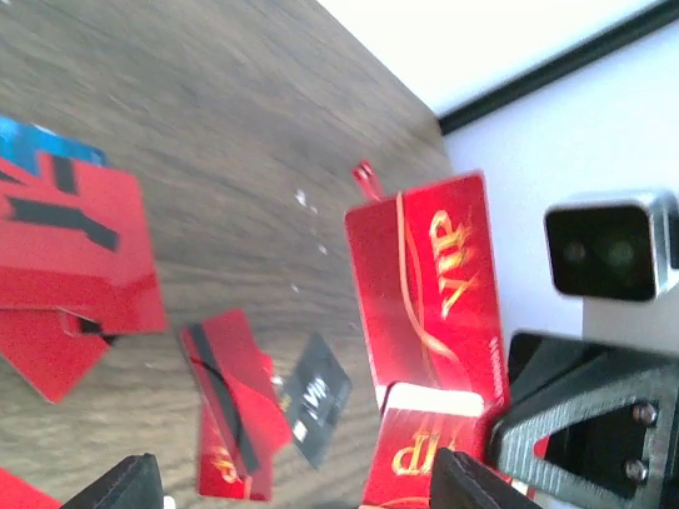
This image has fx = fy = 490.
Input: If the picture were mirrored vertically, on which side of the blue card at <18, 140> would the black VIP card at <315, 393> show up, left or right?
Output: right
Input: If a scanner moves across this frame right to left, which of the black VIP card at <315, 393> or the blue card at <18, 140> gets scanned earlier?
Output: the black VIP card
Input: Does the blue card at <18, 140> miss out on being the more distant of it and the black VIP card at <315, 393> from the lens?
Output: yes
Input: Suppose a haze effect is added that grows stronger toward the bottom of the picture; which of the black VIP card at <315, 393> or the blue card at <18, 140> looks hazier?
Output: the black VIP card
